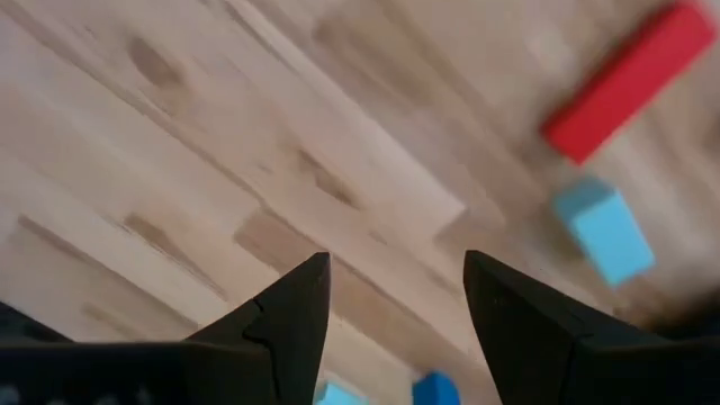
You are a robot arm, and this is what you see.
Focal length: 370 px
If this photo were printed and then turned round through a half circle, which side would the teal block at (602, 230) be on, right or left?
Answer: left
Suppose the image is a map with north at the top. Is the red bar north of the teal block at (602, 230)?
Answer: yes
